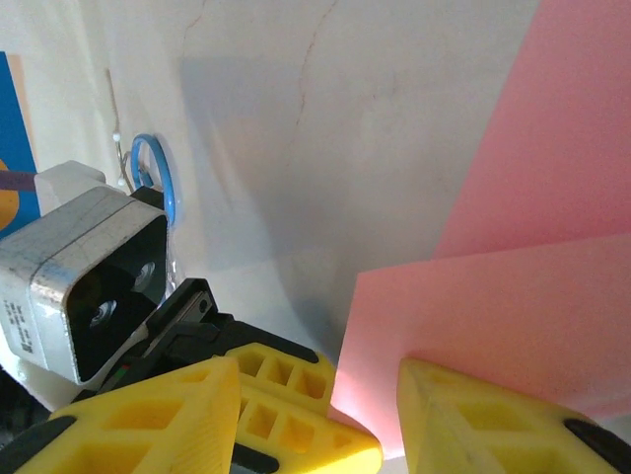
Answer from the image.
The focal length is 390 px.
Point column 38, row 233 and the paper at column 503, row 286 are 12 cm apart.
Along the camera's viewing axis, point column 218, row 344 is 15 cm out.
Comparing point column 220, row 379 with point column 324, row 280, the object at greater depth is point column 324, row 280.
Between point column 406, row 208 and point column 38, row 233, the lens is nearest to point column 38, row 233.
Seen from the camera, the paper at column 503, row 286 lies at a depth of 10 cm.
The distance from point column 324, row 280 to point column 218, row 344 is 5 cm.
